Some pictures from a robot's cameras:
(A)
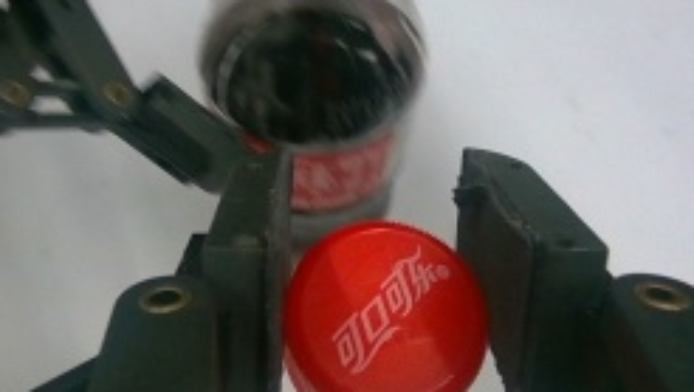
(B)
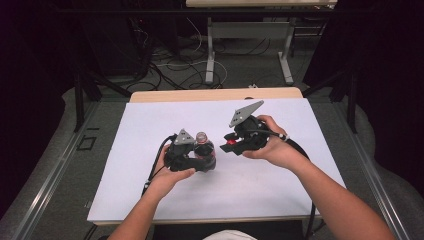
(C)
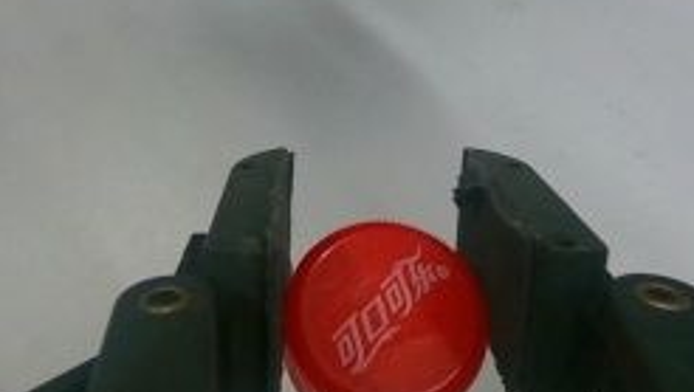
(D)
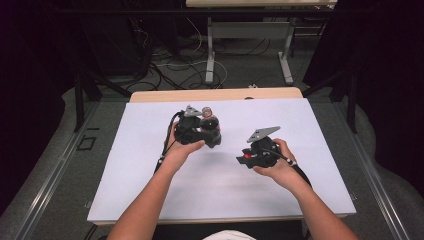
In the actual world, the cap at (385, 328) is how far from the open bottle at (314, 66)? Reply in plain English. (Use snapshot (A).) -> Around 8.0 cm.
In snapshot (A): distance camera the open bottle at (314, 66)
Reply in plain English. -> Looks like 14.4 cm.
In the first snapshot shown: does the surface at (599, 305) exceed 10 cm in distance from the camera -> Nope.
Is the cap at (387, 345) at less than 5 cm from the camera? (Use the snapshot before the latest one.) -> Nope.
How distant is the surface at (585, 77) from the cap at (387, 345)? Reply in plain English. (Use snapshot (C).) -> Just about 17.7 cm.
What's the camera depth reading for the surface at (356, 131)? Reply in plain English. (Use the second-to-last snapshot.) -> The surface at (356, 131) sits about 21.5 cm away.
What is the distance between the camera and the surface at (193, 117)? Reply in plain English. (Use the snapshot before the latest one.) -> It's about 21.8 cm away.
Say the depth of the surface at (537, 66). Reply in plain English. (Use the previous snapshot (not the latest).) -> Roughly 22.5 cm.
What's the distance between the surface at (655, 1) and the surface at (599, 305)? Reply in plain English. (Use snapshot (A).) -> About 34.7 cm.
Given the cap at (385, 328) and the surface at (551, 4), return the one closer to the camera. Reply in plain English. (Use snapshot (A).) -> That's the cap at (385, 328).
